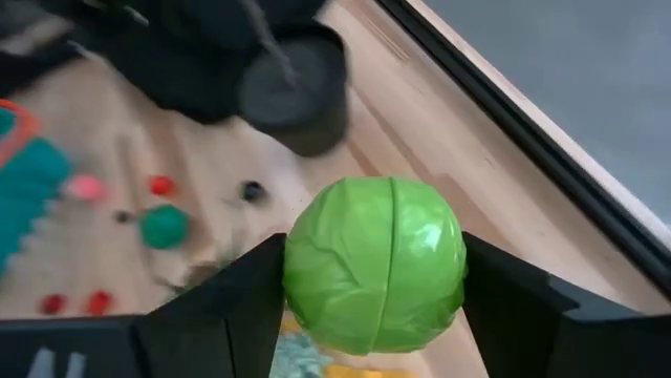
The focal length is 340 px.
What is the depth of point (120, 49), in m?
0.519
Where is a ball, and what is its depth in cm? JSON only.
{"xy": [304, 284], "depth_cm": 8.9}
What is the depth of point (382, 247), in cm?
8.3
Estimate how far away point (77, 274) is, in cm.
40.2
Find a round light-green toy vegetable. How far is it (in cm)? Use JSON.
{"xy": [374, 261], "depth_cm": 8.3}
